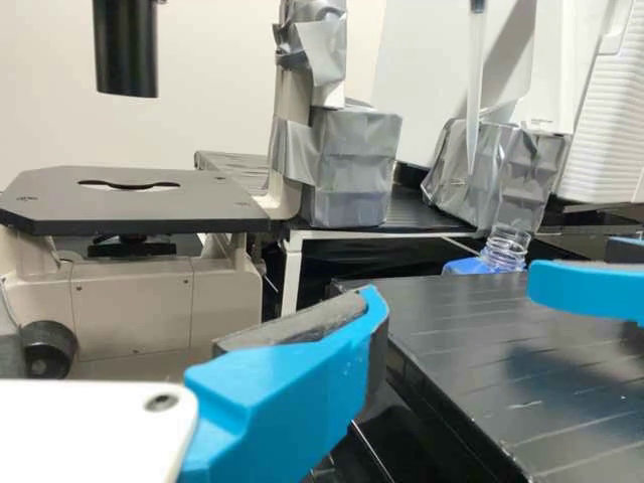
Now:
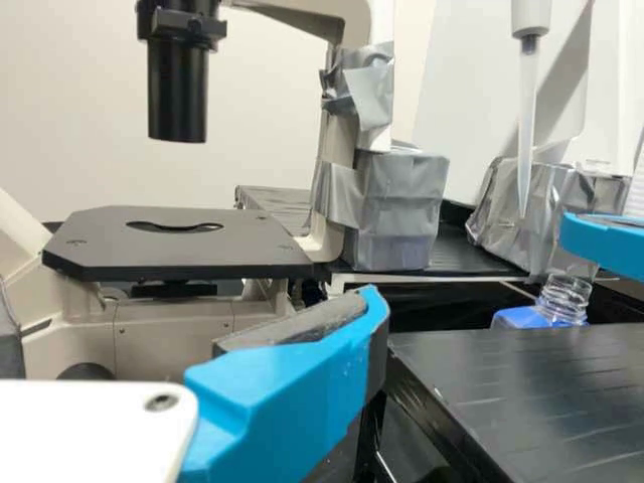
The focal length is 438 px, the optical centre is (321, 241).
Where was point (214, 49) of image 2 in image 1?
[164, 1]
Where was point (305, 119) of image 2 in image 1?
[264, 84]
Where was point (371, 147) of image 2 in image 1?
[325, 103]
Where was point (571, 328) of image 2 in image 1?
[512, 274]
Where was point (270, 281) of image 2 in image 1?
[228, 238]
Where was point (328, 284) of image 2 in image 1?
[287, 241]
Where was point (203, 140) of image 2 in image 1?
[155, 95]
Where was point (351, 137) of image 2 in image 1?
[306, 93]
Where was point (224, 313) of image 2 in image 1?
[184, 270]
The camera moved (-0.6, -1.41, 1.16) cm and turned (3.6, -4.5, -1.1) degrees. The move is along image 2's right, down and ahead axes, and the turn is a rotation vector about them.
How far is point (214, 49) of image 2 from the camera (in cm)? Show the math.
In image 1: (164, 1)
Lens distortion: small
Corrected for the turn = (164, 1) rotated by (-3.6, 4.5, 1.1) degrees = (210, 38)
Shift in y = 38 - 49 = -11 px
Pixels from centre = 38 - 241 = -203 px
Depth = (focal length * move down - pixels from centre * move ahead) / shift = (438 * (-1.41) - (-203) * 1.16) / (-11) = (-617.58 - (-235.48)) / (-11) = -382.1 / (-11) = 34.7 cm
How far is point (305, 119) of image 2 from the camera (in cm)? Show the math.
In image 1: (264, 84)
Lens distortion: small
Corrected for the turn = (264, 84) rotated by (-3.6, 4.5, 1.1) degrees = (302, 115)
Shift in y = 115 - 119 = -4 px, too small to triangulate
Depth by eye ~ 125.8 cm
